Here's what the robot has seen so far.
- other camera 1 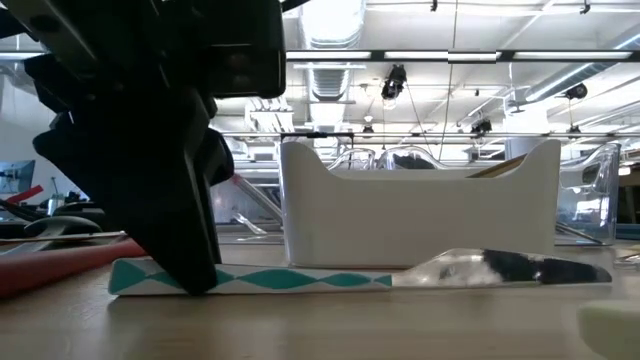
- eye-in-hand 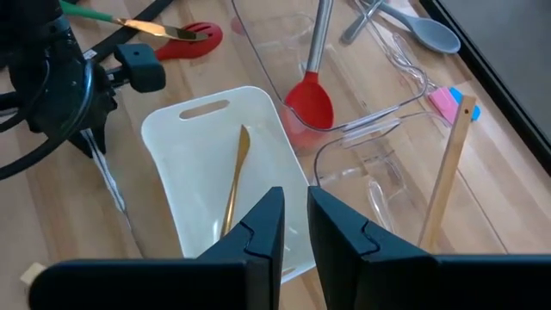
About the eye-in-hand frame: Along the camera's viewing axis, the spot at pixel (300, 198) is 30 cm out.
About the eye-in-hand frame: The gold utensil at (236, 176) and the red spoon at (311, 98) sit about 15 cm from each other.
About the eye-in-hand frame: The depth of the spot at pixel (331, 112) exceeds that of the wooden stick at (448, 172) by 9 cm.
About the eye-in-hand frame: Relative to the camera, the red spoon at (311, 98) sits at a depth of 39 cm.
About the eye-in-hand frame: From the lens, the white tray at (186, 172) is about 34 cm away.
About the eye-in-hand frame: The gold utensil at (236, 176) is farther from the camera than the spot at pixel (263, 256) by 28 cm.
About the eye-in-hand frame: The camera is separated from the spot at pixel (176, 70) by 39 cm.
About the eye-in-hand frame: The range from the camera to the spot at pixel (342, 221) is 8 cm.
